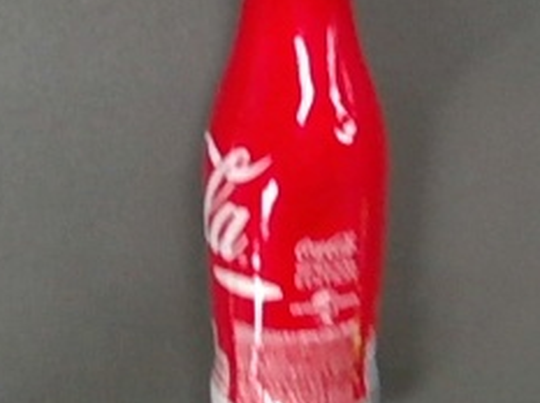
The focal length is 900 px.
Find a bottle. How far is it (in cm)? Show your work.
Pixel: (295, 239)
Edges: (205, 193), (388, 193)
Apparent size = 388 - 205 = 183 px
True size ≈ 5.1 cm
Depth = focal length * true size / apparent size = 900 * 5.1 / 183 = 25.1 cm
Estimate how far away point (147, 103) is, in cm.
26.7
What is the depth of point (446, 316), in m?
0.302
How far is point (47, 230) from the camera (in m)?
0.274
